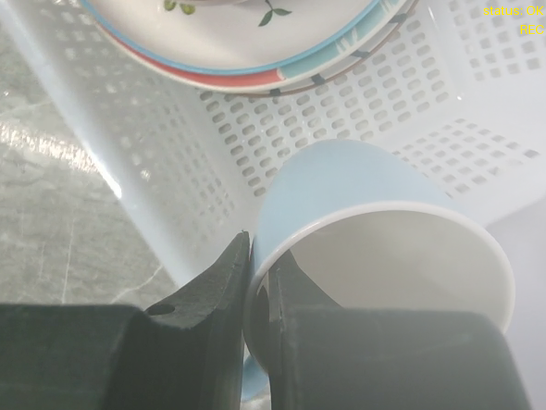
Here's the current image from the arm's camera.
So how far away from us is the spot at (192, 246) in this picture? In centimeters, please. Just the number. 21.1
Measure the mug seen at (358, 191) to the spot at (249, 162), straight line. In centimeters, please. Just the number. 18.7
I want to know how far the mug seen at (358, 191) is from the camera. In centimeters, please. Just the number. 10.6
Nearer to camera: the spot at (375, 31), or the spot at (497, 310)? spot at (497, 310)
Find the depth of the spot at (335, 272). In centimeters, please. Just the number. 17.9
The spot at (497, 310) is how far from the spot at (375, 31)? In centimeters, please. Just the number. 14.4
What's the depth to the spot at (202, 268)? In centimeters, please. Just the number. 20.9
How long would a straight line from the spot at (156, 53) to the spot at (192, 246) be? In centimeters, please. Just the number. 11.0
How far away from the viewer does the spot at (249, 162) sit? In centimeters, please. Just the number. 28.6
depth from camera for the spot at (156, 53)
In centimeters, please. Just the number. 19.7
